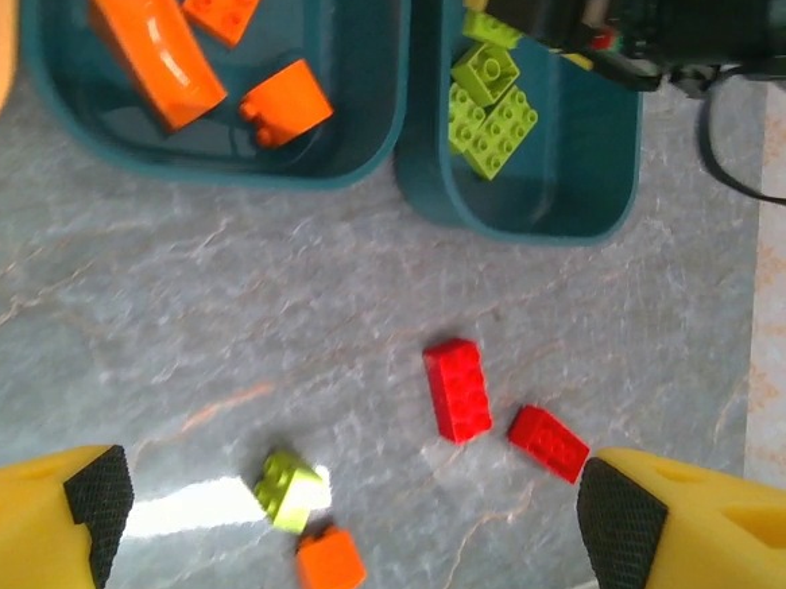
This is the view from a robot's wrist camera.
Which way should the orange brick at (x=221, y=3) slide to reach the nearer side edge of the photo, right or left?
left

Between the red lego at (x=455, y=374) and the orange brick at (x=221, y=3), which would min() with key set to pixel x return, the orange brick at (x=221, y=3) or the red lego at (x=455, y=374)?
the orange brick

